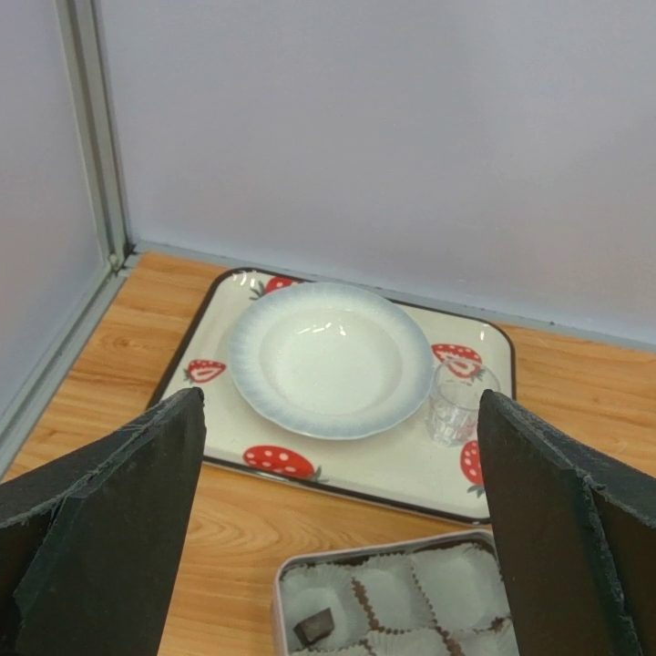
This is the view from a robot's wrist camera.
Any idea how wide the white bowl is? roughly 8.1 inches
Estimate the camera's range to the white bowl. roughly 25.1 inches
depth from camera for the strawberry-print tray roughly 22.1 inches
